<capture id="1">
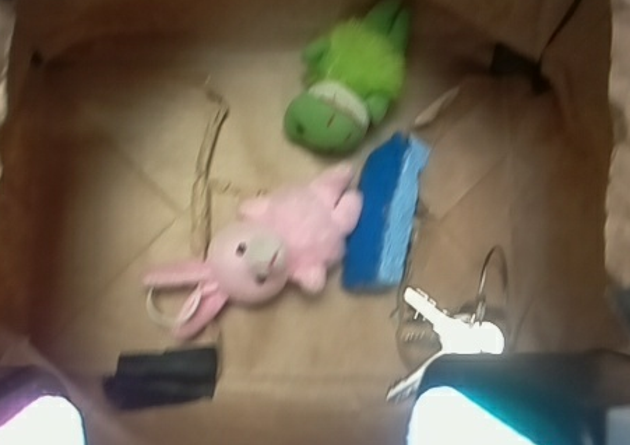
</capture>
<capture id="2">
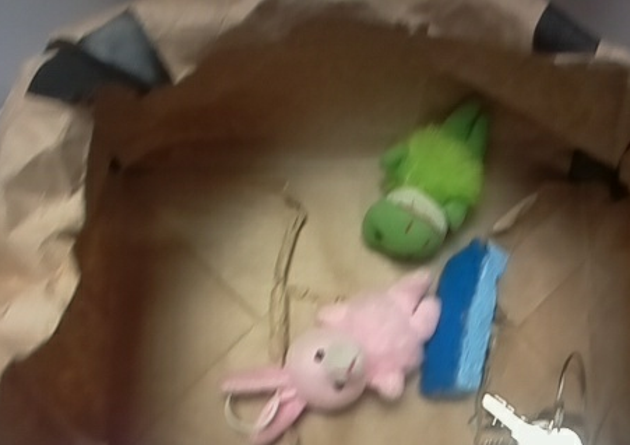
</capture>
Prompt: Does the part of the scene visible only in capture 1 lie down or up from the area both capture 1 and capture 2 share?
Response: Down.

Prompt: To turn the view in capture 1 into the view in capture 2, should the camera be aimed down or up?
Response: Up.

